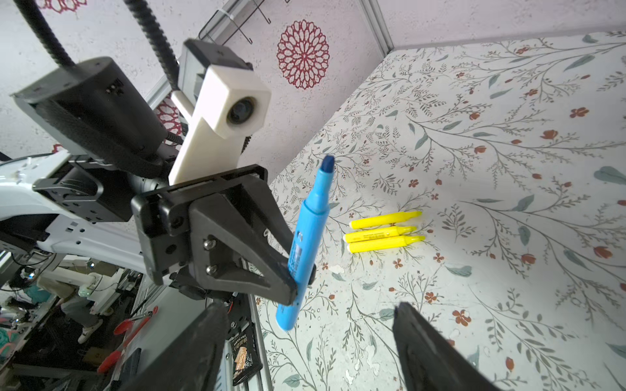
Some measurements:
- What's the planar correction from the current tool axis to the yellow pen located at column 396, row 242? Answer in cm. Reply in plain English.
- It's 12.9 centimetres right and 12.6 centimetres down.
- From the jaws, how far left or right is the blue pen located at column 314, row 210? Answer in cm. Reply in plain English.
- Maybe 0.1 centimetres right.
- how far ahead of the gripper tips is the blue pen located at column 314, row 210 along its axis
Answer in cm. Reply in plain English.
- Close to 2.6 centimetres.
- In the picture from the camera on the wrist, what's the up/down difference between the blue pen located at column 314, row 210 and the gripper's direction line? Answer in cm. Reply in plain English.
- 3.4 centimetres up in the wrist view.
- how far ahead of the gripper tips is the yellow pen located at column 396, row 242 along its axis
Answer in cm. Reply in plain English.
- I'd say 20.5 centimetres.
